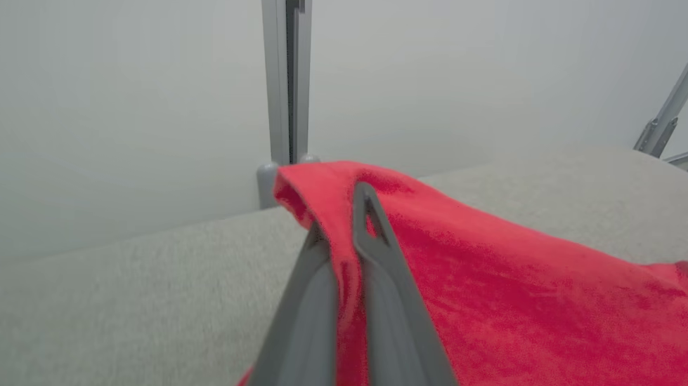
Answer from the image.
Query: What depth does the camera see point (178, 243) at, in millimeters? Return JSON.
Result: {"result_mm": 264}
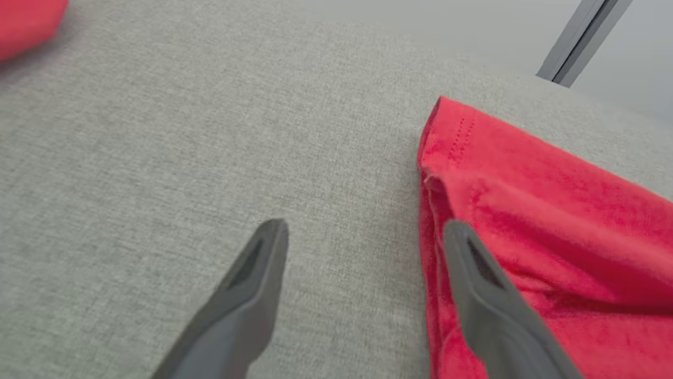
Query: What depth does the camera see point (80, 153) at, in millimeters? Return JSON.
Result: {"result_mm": 169}
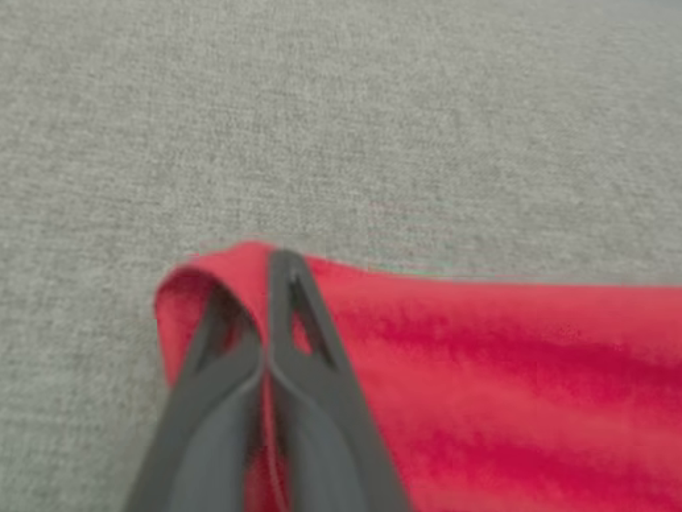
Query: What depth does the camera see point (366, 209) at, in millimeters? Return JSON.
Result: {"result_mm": 146}
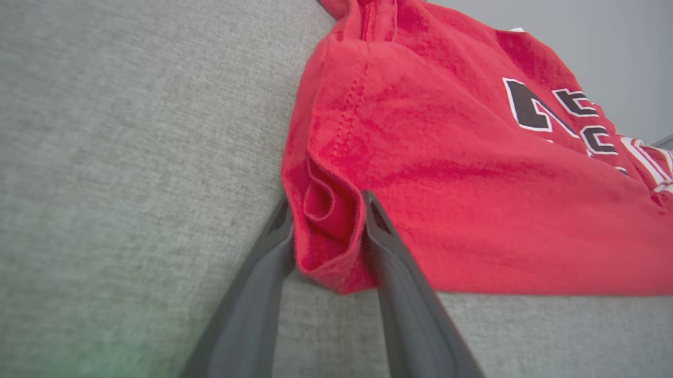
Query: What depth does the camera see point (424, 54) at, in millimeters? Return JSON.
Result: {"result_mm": 158}
